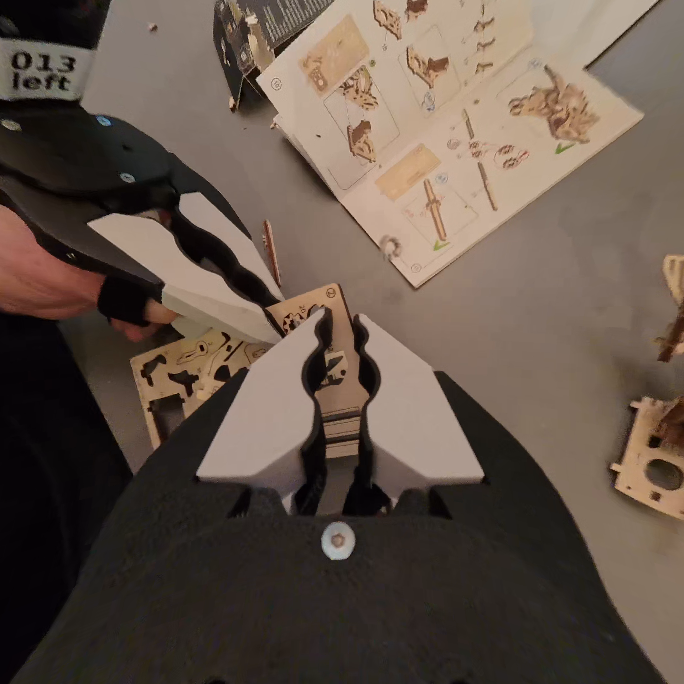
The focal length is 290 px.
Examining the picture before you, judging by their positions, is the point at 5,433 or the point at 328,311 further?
the point at 5,433

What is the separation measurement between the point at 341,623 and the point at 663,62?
314 millimetres

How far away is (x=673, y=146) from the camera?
164mm

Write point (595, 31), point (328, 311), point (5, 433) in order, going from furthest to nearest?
point (5, 433)
point (595, 31)
point (328, 311)

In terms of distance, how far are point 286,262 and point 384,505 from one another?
0.174 meters

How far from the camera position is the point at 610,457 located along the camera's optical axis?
0.146 metres

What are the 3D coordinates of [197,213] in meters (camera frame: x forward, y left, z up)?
(0.160, 0.080, 0.071)

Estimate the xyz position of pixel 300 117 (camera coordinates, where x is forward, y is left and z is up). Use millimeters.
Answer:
(189, 27, 148)

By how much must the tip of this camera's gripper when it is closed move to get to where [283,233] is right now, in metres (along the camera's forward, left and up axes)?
(0.066, 0.045, 0.068)

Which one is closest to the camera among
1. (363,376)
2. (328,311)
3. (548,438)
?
(363,376)

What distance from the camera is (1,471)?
19.1cm

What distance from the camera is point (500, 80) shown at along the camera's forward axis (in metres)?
0.190

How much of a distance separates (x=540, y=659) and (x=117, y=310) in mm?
188

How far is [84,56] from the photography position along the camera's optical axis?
0.127 metres

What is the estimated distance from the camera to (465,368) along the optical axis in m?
0.170

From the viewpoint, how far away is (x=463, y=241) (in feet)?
0.600

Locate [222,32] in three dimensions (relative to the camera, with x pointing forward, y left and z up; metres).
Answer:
(0.244, 0.101, 0.263)

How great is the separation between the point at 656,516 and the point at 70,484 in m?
0.364

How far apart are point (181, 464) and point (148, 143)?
183 millimetres

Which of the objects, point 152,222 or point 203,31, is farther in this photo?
point 203,31

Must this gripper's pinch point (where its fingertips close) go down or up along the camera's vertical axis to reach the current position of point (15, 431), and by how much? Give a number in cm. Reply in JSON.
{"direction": "down", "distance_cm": 8.1}

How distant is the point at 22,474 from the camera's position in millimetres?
200

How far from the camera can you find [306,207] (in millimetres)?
218

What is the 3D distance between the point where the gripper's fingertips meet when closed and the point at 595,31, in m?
0.246

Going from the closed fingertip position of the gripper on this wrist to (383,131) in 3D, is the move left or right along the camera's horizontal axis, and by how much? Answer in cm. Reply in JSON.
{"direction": "right", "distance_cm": 2.8}

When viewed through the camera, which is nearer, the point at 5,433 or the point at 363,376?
the point at 363,376

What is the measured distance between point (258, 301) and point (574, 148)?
21.3 cm
